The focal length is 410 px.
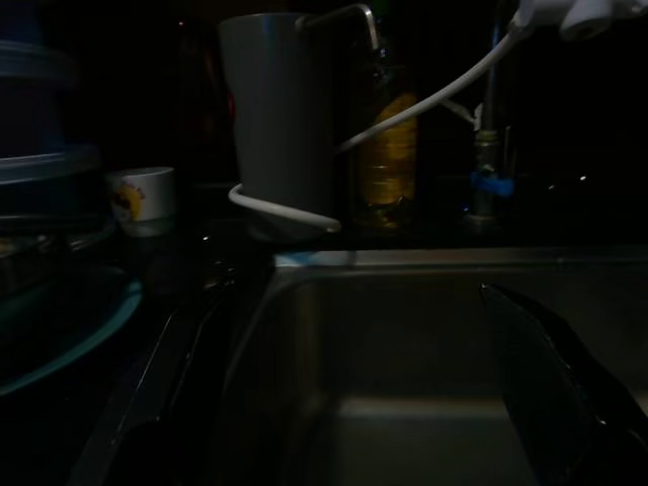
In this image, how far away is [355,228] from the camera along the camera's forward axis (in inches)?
20.02

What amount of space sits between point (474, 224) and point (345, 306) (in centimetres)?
18.4

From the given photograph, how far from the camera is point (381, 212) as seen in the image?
510mm

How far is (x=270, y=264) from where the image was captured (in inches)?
18.26

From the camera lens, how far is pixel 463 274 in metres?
0.446

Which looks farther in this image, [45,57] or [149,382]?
[45,57]

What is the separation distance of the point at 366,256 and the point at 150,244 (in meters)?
0.256

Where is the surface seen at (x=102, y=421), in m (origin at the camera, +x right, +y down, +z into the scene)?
(-0.034, 0.029, 0.063)

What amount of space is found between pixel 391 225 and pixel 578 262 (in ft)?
0.682

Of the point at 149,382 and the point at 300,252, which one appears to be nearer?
the point at 149,382

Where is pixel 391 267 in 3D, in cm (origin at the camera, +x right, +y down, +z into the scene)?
(7.9, 3.6, 45.9)

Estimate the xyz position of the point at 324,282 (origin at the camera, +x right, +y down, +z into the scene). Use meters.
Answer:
(0.003, 0.052, 0.452)

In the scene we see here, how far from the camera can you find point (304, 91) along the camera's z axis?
421 millimetres

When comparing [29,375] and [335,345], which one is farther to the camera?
[335,345]

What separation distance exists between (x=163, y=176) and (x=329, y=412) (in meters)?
0.350

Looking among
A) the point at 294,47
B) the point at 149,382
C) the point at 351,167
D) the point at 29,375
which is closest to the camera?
the point at 149,382

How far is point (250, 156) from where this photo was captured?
45.1 cm

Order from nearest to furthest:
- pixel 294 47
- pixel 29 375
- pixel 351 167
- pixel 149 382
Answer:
pixel 149 382 < pixel 29 375 < pixel 294 47 < pixel 351 167

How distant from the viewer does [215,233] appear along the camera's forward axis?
521 millimetres

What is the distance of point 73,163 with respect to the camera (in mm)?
443

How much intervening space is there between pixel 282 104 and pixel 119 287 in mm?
233

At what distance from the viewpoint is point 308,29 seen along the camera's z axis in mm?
398

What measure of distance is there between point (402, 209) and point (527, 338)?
430mm
